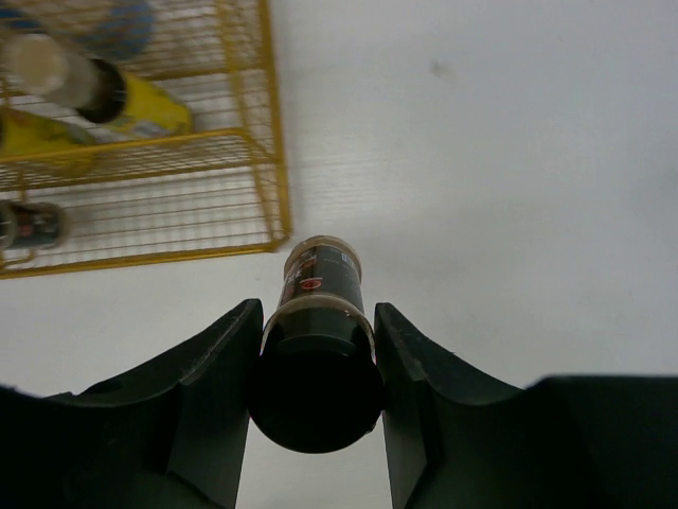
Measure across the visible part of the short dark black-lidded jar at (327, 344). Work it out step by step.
Actual size ~ 3.3 cm
Opposite edges: (262, 344), (374, 344)
Apparent size = 374 - 262 = 112 px
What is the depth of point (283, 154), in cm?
37.7
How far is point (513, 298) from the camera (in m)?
0.390
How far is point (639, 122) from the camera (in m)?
0.367
